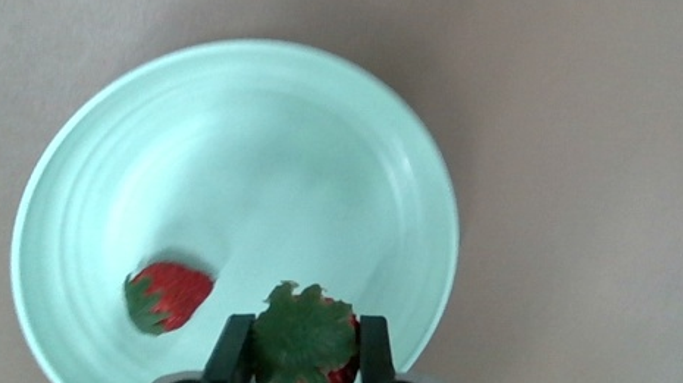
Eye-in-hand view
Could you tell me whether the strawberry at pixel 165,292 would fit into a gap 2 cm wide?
nope

